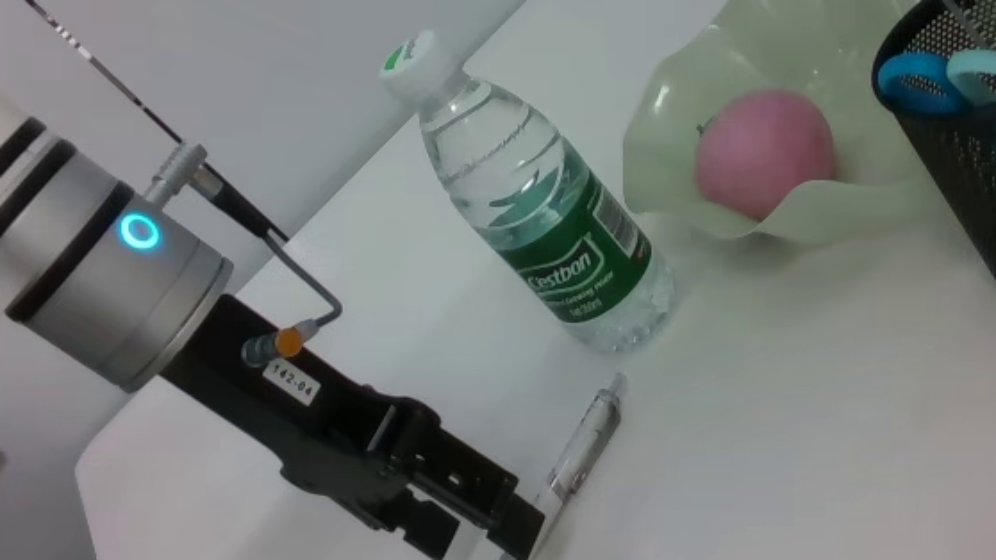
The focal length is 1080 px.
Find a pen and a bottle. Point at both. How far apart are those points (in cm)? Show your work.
Pen: at (575, 453), depth ~ 47.8 cm
Bottle: at (539, 222), depth ~ 48.0 cm
Gap across the image ~ 10.4 cm
Depth gap = 48.0 - 47.8 = 0.2 cm
Straight-line distance = sqrt(gap across the image**2 + depth gap**2) = sqrt(10.4**2 + 0.2**2) = 10.4 cm
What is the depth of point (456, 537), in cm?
49.9
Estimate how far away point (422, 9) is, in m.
0.960
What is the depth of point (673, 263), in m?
0.551
